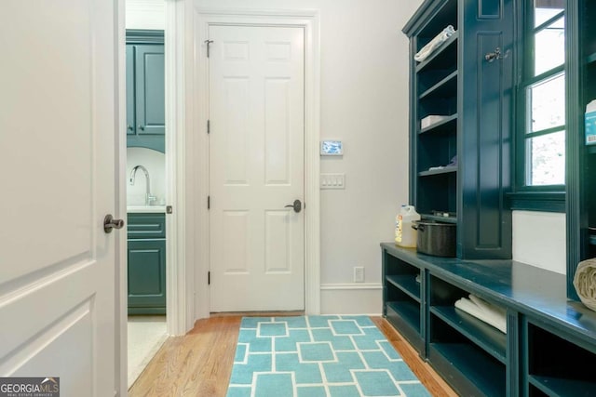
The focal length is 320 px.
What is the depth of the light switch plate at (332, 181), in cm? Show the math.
Edge pixels: (320, 181), (345, 181)
Actual size ≈ 20.7 cm
Size in pixels = 345 - 320 = 25 px
Distance from the camera = focal length · actual size / size in pixels = 320 · 20.7 / 25 = 265.0 cm
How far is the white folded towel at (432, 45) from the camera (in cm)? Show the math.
Edge pixels: (415, 61), (453, 27)
Actual size ≈ 35.4 cm
Size in pixels = √((453 - 415)² + (61 - 27)²) = 51 px
Distance from the camera = focal length · actual size / size in pixels = 320 · 35.4 / 51 = 222.1 cm
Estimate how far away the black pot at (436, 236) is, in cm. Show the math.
Edge pixels: (411, 226), (456, 226)
Actual size ≈ 27.7 cm
Size in pixels = 456 - 411 = 45 px
Distance from the camera = focal length · actual size / size in pixels = 320 · 27.7 / 45 = 197.0 cm
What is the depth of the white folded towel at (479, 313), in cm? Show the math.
Edge pixels: (455, 301), (506, 328)
Actual size ≈ 28.1 cm
Size in pixels = √((506 - 455)² + (328 - 301)²) = 58 px
Distance from the camera = focal length · actual size / size in pixels = 320 · 28.1 / 58 = 155.0 cm
